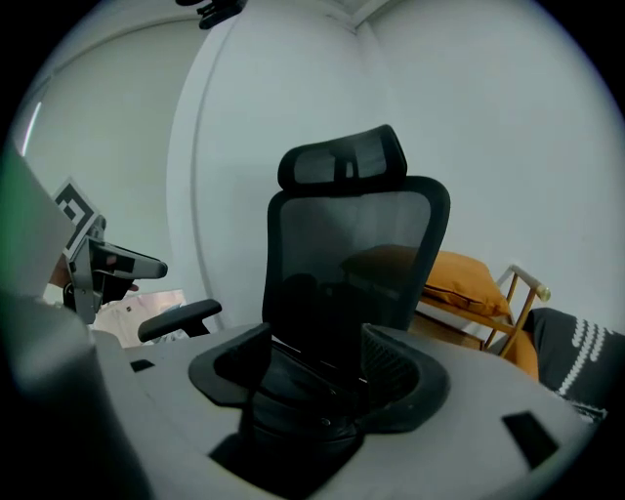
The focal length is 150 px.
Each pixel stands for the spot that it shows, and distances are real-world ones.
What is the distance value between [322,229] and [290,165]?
0.749 ft

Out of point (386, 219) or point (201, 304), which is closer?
point (386, 219)

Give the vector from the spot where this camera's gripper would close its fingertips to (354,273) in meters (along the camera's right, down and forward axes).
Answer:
(0.107, 0.004, 0.262)

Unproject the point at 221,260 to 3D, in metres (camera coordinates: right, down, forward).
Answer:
(-0.375, 0.035, 0.535)

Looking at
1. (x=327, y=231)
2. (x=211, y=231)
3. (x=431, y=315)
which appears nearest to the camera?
(x=327, y=231)

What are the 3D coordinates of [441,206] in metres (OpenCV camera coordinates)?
(0.273, -0.097, 0.253)

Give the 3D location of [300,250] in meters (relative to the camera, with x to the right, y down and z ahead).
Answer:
(-0.045, -0.003, 0.457)

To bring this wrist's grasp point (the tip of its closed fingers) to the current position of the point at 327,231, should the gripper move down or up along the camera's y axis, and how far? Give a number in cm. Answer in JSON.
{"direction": "up", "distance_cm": 10.8}

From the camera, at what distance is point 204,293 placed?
51.8 cm

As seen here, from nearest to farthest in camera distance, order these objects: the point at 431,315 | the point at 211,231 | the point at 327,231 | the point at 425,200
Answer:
1. the point at 425,200
2. the point at 327,231
3. the point at 211,231
4. the point at 431,315

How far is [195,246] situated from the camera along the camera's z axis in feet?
1.565

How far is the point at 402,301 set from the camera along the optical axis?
296 mm

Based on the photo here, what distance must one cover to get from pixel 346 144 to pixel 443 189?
0.918ft

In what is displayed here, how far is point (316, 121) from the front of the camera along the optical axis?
594 millimetres

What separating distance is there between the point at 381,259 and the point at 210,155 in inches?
26.68

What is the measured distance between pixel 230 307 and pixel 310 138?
85.6 cm

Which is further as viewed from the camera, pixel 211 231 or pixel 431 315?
pixel 431 315

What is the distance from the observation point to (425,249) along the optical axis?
0.275m

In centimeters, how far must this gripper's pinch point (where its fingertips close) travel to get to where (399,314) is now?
29.1

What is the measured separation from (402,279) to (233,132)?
2.494ft

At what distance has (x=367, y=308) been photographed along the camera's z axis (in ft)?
1.119

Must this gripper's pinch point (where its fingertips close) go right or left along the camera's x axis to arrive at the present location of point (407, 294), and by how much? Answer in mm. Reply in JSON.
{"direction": "right", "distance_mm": 214}

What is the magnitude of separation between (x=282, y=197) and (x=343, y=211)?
0.231 meters

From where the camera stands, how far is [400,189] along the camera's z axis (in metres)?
0.303

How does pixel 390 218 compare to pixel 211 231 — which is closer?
pixel 390 218

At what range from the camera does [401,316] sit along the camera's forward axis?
0.961 feet

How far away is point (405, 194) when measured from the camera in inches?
11.66
